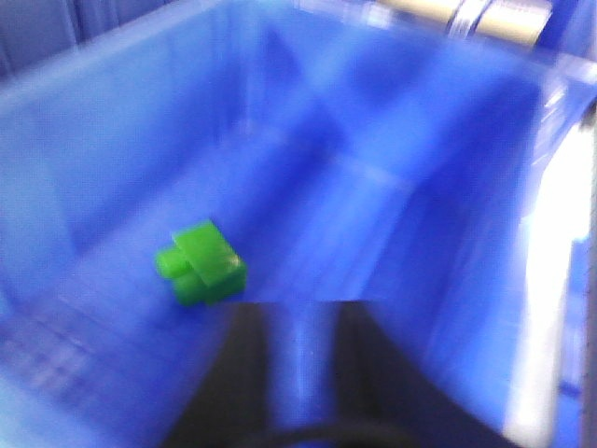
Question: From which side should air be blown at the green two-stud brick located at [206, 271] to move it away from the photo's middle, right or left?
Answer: right

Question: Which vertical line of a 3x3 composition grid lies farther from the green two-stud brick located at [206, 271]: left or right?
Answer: right

